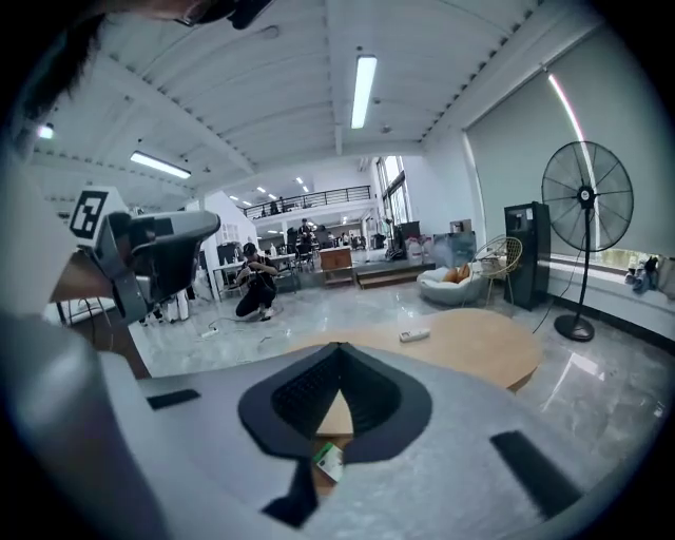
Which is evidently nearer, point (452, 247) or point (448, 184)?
point (452, 247)

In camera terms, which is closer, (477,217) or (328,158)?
(477,217)

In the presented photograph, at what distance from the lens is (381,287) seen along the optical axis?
2774mm

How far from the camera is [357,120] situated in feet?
5.720

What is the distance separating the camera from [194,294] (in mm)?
2851

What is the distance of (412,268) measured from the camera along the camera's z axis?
9.996ft

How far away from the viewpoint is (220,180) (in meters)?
2.931

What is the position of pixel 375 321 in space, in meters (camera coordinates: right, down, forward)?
(0.393, 0.614, 1.647)

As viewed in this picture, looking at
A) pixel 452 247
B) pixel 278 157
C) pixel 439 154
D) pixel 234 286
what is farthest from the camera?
pixel 234 286

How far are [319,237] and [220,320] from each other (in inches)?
119.99

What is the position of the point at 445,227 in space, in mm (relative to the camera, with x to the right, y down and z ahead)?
(2213, -789, 2912)

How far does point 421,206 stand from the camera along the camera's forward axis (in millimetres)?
3711

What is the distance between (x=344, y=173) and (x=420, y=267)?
4492 mm

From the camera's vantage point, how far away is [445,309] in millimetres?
1556

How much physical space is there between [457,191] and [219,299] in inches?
211.61

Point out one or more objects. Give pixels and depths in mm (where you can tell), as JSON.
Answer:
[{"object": "green box", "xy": [329, 462]}, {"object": "table", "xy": [464, 354], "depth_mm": 404}]

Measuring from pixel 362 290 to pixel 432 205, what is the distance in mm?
2551

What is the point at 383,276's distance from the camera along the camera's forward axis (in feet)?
9.906
